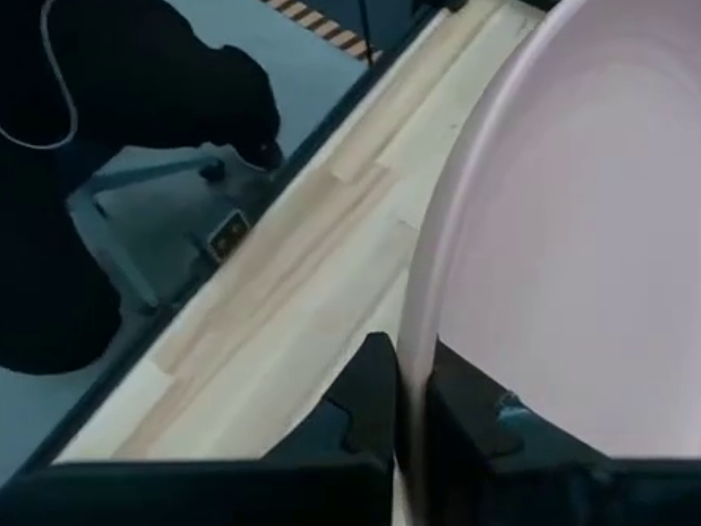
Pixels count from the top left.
<question>Estimate the real-world distance between the spot at <65, 237> and the spot at <510, 383>. Roughly is fine.</question>
<answer>858 mm</answer>
<question>Estimate the real-world distance between the spot at <7, 395> and the spot at <289, 266>. Roughly is fine.</question>
<answer>1083 mm</answer>
<question>Estimate the real-world distance between the spot at <378, 450> and the spot at <65, 264>. Roughly is fine.</question>
<answer>888 mm</answer>
<question>Let me know the depth of the spot at <289, 266>. Roughly is fine.</question>
<answer>475 mm</answer>
<question>At what distance from the camera does the spot at <65, 264> appear? Roughly is fine.</question>
<answer>818 mm</answer>
<question>What's the camera depth reading for the spot at <378, 450>? Roughly is fine.</question>
<answer>60 mm</answer>
<question>Tell me the distance from the viewpoint to the spot at <65, 237>. Roughly is fine.</question>
<answer>825 mm</answer>
<question>Is the spot at <389, 201> more than 800 mm from where the picture was taken?</question>
<answer>no</answer>
